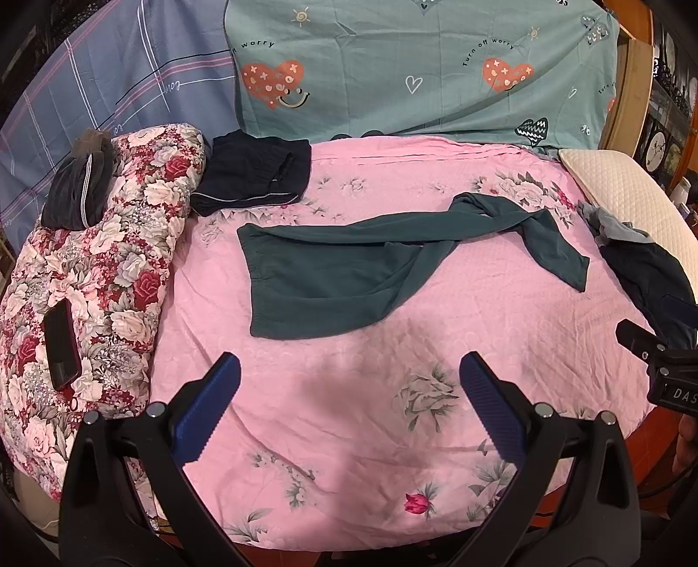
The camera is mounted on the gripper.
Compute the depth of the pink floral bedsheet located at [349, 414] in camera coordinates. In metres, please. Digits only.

0.287

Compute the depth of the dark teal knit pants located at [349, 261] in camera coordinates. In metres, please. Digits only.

0.419

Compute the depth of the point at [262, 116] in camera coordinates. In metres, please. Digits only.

0.583

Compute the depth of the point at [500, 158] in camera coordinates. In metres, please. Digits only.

0.599

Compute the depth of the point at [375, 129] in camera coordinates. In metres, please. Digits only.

0.605

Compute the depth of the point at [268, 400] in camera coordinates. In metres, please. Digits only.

0.302

